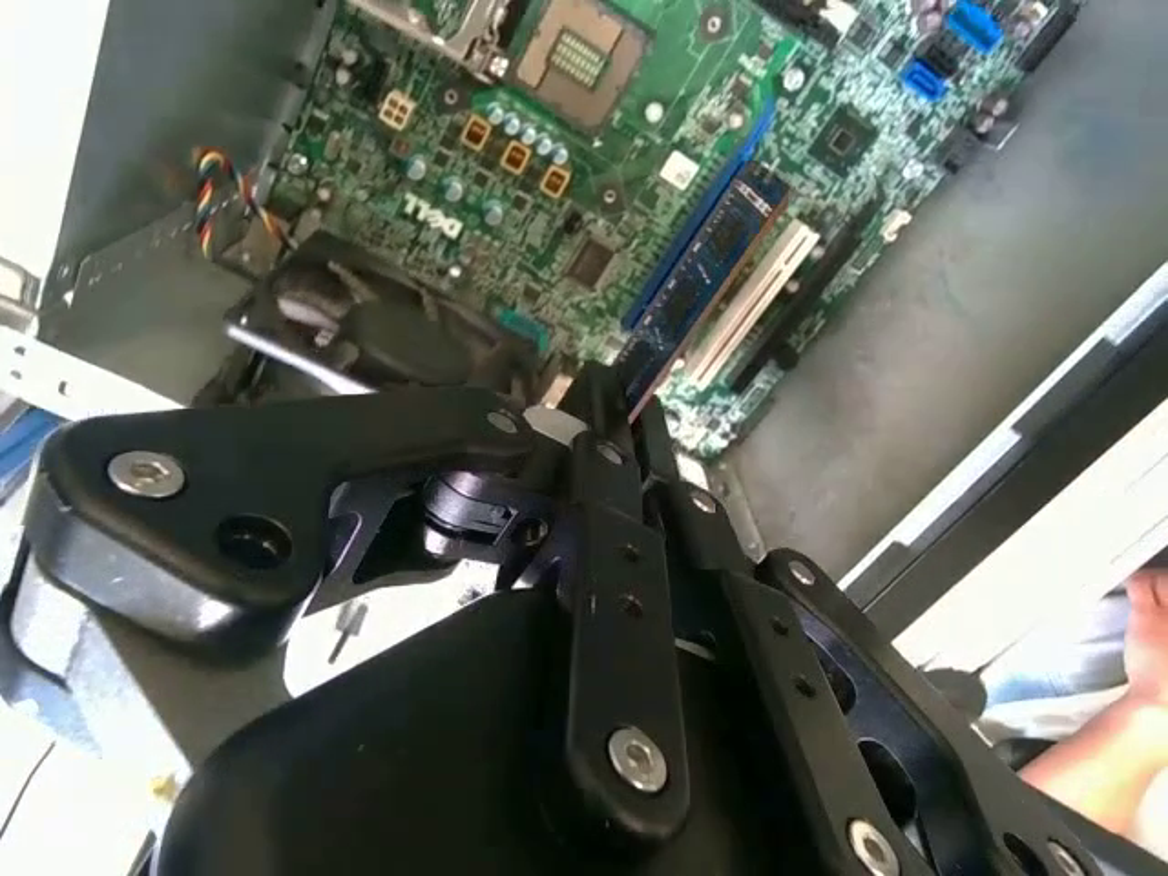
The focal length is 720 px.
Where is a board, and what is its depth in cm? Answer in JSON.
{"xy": [712, 256], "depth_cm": 13.8}
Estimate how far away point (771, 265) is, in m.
0.316
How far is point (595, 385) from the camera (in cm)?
15.0
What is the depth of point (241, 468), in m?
0.078
